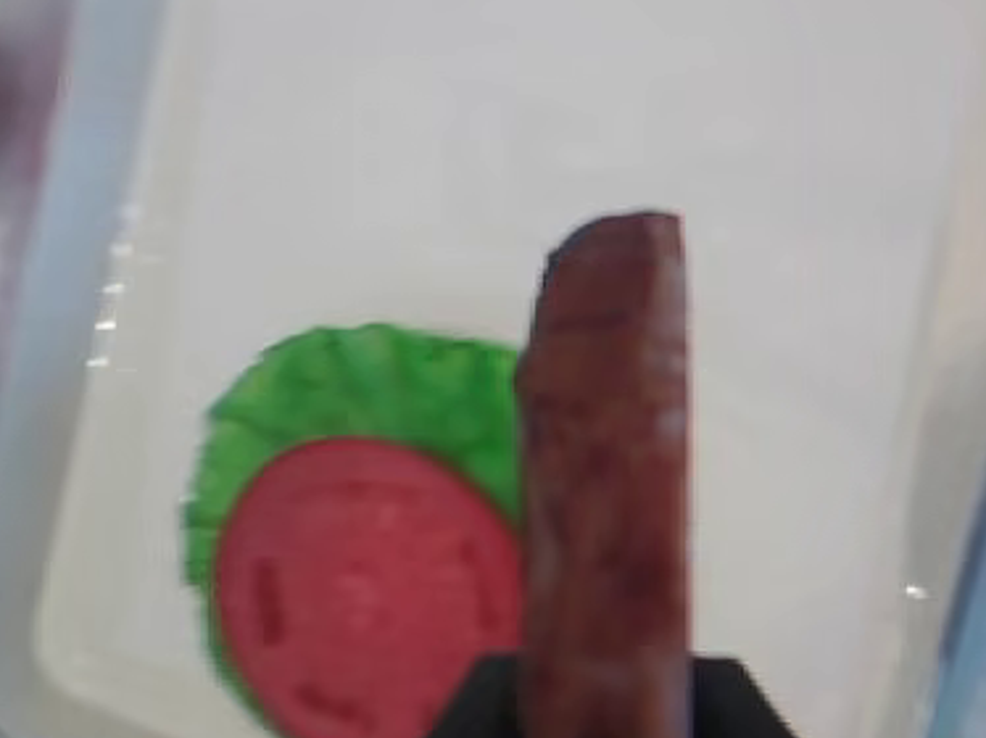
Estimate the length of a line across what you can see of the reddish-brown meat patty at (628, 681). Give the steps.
Actual span ≈ 1.2 cm
Endpoints: (520, 681), (689, 681)
Span in the image = 689 − 520 = 169 px
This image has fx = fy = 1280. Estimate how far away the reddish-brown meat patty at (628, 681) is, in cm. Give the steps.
Distance from the camera = focal length × actual span ÷ span in the image = 1280 × 1.2 ÷ 169 = 9.1 cm
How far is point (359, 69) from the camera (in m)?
0.336
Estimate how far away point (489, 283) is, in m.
0.329
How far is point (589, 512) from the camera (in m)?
0.093
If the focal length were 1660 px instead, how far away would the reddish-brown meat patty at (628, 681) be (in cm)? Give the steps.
Distance from the camera = focal length × actual span ÷ span in the image = 1660 × 1.2 ÷ 169 = 11.8 cm
